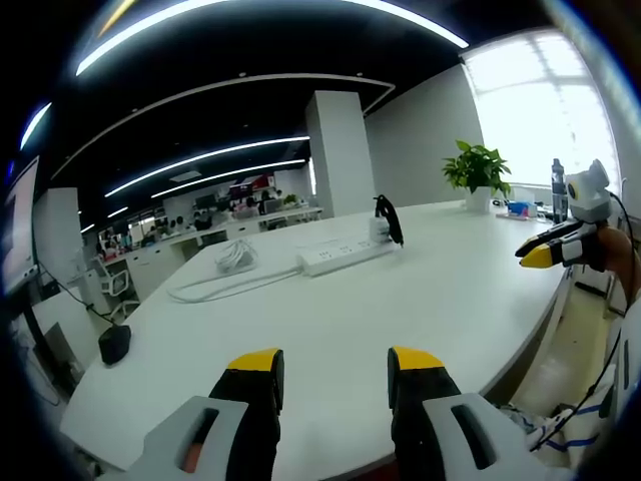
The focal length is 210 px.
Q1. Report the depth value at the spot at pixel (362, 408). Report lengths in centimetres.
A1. 12.1

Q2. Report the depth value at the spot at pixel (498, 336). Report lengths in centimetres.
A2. 14.8

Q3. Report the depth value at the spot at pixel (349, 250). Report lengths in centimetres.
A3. 41.9

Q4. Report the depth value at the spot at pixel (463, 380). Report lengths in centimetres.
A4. 11.9

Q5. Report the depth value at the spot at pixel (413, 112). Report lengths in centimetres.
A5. 238.2

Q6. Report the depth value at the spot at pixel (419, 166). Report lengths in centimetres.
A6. 266.7

